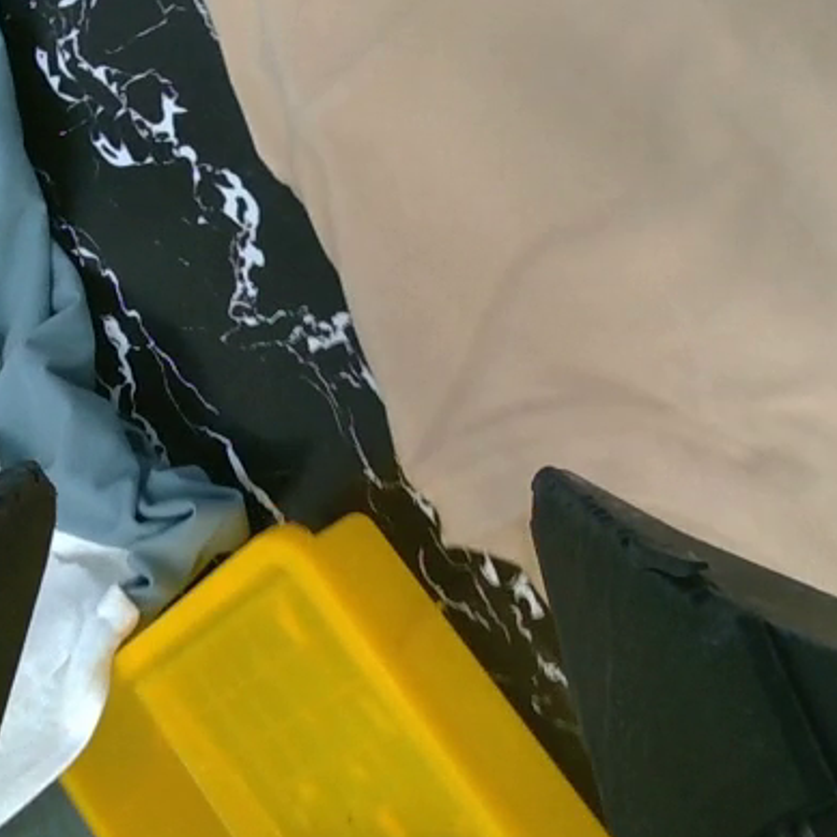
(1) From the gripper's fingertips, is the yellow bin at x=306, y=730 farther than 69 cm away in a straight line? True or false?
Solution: False
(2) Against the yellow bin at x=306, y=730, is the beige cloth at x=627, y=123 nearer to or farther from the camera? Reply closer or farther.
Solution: Closer
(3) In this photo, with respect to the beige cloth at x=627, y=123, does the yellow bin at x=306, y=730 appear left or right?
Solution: Left
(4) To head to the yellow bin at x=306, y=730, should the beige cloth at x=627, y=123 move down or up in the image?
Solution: Down
